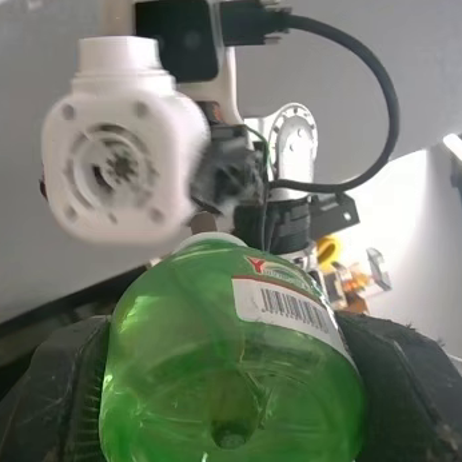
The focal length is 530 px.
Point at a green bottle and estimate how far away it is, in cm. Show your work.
Location: (231, 410)
Edge pixels: (106, 363), (360, 387)
Size in the image = sqrt((360 - 106)^2 + (387 - 363)^2) = 255 px
Real size ≈ 4.1 cm
Distance from the camera = focal length * real size / size in the image = 530 * 4.1 / 255 = 8.5 cm
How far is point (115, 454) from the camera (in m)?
0.087
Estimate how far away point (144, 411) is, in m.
0.084
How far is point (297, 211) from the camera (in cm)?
31.9
